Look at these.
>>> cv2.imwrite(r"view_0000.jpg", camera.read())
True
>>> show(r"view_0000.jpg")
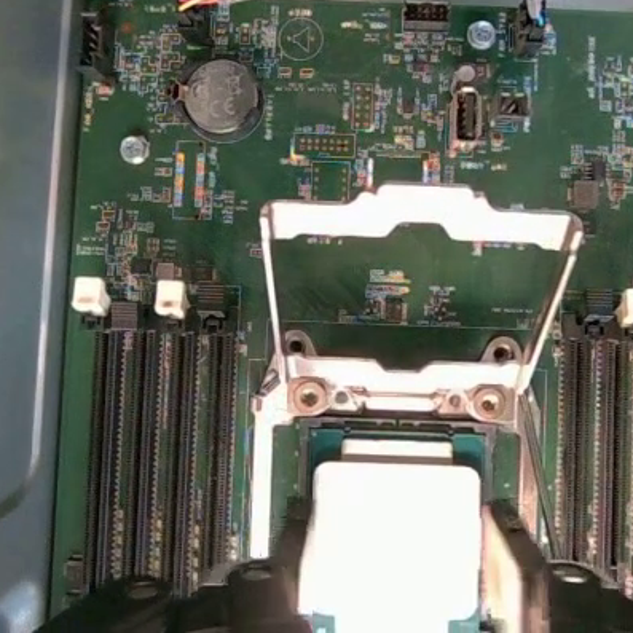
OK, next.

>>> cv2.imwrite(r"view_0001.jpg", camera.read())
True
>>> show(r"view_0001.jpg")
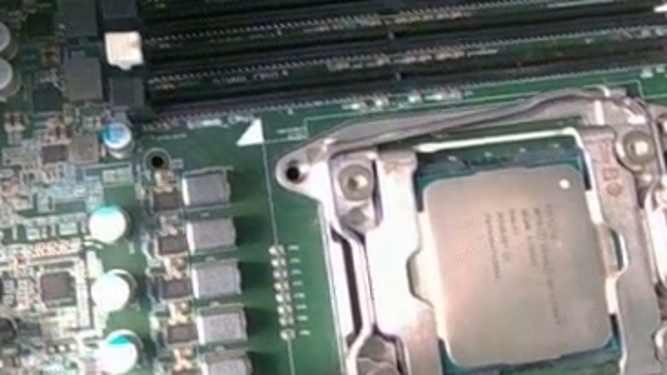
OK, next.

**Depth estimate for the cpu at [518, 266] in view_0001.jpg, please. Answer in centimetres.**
16

